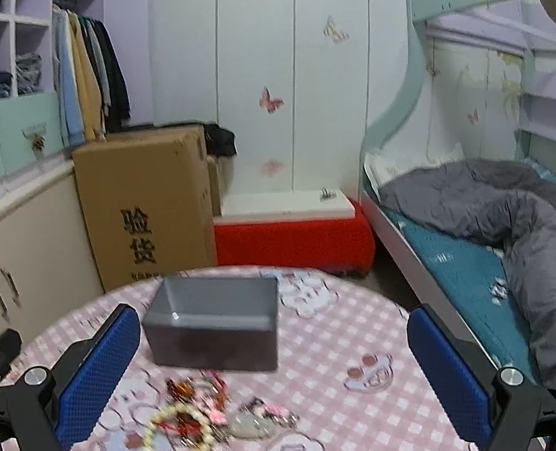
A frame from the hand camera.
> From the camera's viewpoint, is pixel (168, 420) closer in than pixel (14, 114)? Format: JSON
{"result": true}
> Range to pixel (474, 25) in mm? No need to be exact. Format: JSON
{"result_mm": 1385}
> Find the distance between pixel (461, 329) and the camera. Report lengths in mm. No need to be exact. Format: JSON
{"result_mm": 798}
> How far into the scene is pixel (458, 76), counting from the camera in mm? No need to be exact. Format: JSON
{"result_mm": 1557}
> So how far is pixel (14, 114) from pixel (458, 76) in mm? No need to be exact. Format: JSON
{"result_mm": 2094}
